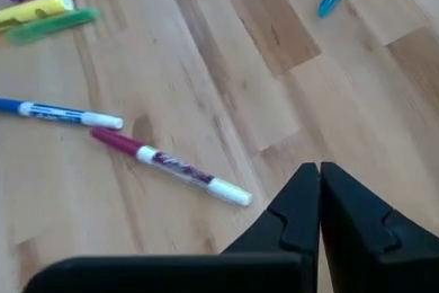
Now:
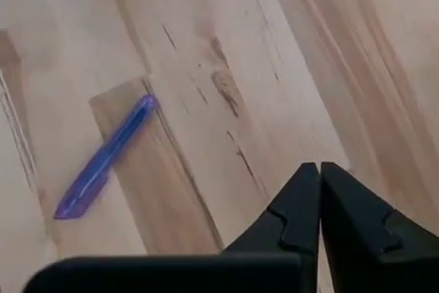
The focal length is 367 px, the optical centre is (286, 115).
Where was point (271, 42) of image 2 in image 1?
hidden
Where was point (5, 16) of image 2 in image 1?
[34, 227]
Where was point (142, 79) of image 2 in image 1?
hidden
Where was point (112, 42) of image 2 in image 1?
[118, 246]
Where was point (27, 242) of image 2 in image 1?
out of view
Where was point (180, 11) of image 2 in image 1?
[179, 214]
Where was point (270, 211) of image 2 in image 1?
on the gripper
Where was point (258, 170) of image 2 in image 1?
out of view
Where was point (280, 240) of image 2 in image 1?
on the gripper
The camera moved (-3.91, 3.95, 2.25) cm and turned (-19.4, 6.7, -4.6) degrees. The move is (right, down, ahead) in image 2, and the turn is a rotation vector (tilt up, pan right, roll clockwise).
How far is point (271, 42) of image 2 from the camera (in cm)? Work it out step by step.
Match in image 1: hidden, so can't triangulate
Depth ≈ 22.3 cm
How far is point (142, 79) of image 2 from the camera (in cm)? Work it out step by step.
Match in image 1: hidden, so can't triangulate
Depth ≈ 22.2 cm
